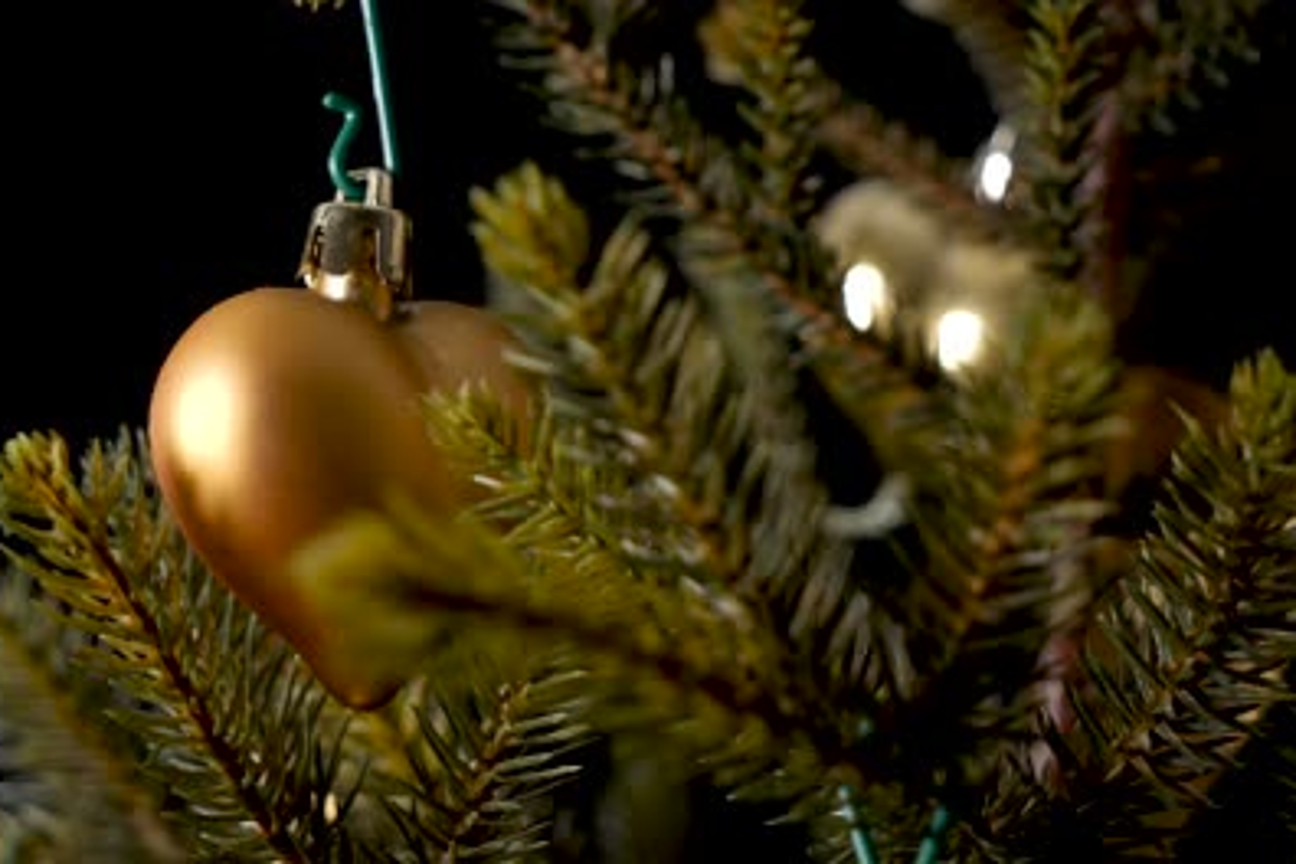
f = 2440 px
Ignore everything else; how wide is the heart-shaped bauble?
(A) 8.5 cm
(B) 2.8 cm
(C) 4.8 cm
(C) 4.8 cm

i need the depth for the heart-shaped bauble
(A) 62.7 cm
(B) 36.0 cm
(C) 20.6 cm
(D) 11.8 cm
(B) 36.0 cm

